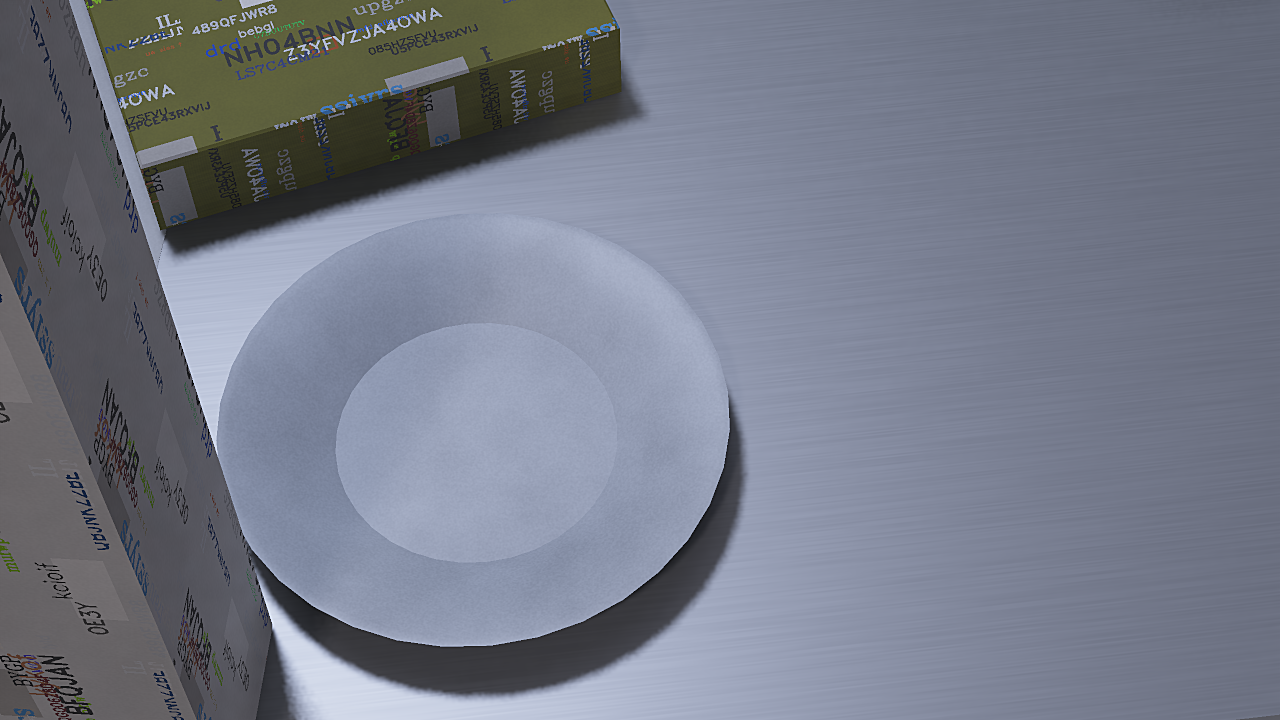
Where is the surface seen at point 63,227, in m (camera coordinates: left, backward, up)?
(0.107, -0.408, 0.025)

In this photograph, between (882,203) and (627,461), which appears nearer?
(627,461)

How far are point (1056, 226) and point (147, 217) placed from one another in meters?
0.285

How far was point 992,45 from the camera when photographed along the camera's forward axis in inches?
28.69

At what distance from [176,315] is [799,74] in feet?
0.707

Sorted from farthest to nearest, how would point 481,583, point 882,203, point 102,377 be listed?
1. point 882,203
2. point 481,583
3. point 102,377

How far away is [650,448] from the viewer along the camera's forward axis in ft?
2.072

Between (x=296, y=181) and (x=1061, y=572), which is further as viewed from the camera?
(x=296, y=181)

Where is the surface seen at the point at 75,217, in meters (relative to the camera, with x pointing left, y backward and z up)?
(0.106, -0.415, 0.027)

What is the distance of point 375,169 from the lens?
0.702 metres

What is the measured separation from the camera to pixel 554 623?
593mm

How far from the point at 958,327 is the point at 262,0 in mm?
242

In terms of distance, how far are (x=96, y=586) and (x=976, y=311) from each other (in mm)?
300

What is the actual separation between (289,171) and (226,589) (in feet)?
0.586

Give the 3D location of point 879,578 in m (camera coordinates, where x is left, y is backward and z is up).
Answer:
(-0.067, -0.618, -0.061)

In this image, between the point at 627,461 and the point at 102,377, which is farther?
the point at 627,461

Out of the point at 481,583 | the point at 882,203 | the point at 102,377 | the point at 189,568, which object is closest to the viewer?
the point at 102,377

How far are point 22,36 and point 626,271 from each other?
299 mm

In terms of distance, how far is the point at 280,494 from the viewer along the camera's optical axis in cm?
62.1

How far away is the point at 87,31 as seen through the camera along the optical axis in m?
0.737

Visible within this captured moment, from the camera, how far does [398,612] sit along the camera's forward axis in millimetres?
598

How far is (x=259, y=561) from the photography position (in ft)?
2.046

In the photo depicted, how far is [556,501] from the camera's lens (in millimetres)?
629
